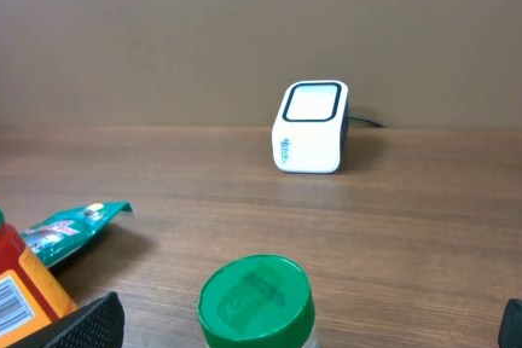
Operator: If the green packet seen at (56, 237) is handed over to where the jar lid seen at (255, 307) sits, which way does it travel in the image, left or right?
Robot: right
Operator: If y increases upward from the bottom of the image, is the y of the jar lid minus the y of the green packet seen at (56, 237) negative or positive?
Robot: negative
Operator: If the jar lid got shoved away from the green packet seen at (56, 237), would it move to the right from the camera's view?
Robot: yes
